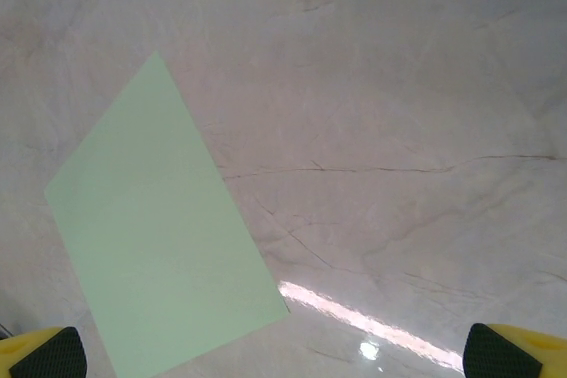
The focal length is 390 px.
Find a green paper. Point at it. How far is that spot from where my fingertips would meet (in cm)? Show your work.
Where the fingertips would meet: at (273, 345), depth ≈ 9.3 cm
Green paper: at (177, 283), depth ≈ 27.1 cm
Forward = object depth - fingertip depth = 27.1 - 9.3 = 17.8 cm
Right of the fingertips ≈ -6.3 cm
Down from the fingertips ≈ 2.4 cm
Total distance = √(forward² + right² + down²) = √(17.8² + (-6.3)² + 2.4²) = 19.0 cm
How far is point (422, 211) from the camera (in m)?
0.176
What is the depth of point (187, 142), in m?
0.252
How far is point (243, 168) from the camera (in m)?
0.229
